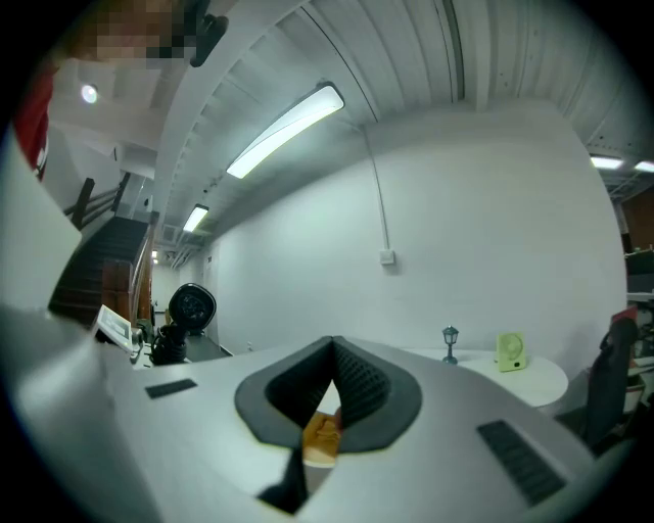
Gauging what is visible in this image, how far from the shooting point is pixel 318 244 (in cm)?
130.5

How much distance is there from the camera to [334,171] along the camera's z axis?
1.314 m

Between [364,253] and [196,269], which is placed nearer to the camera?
[364,253]

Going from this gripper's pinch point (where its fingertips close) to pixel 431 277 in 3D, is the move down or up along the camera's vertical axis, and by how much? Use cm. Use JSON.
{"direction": "down", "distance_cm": 5.0}

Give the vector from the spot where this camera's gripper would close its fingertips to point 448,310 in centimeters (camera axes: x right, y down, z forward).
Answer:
(68.7, 23.8, 63.9)

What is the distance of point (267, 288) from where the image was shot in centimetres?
163.1

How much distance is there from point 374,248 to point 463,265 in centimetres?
56.6

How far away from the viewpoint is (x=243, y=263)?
200.8 centimetres

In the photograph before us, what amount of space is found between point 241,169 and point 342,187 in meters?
0.966

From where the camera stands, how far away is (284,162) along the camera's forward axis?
5.412 ft

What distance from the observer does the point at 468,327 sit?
664mm

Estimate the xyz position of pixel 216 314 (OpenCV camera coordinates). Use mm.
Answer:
(-2261, 1069, 2542)

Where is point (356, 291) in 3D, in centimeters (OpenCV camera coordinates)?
(18.0, 22.5, 107.2)

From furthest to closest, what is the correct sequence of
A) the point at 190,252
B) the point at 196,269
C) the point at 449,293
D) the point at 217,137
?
the point at 190,252 → the point at 196,269 → the point at 217,137 → the point at 449,293

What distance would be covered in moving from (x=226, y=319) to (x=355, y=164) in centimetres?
289.8

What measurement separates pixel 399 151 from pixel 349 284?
43.40 inches

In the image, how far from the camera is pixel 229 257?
2.338m

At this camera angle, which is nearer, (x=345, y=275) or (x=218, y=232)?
(x=345, y=275)

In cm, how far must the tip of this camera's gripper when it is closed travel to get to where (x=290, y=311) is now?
140.9

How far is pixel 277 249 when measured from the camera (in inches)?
63.03

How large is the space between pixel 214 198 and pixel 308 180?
1898 millimetres

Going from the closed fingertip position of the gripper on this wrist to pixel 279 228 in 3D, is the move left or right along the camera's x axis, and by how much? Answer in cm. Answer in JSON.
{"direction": "left", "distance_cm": 55.8}

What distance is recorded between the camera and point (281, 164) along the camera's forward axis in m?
1.680

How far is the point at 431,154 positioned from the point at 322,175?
3.167 ft

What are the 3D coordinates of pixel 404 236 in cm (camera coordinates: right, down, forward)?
(47.6, -15.3, 94.0)

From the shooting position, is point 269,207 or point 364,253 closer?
point 364,253

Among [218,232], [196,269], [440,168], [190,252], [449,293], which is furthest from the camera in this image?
[190,252]
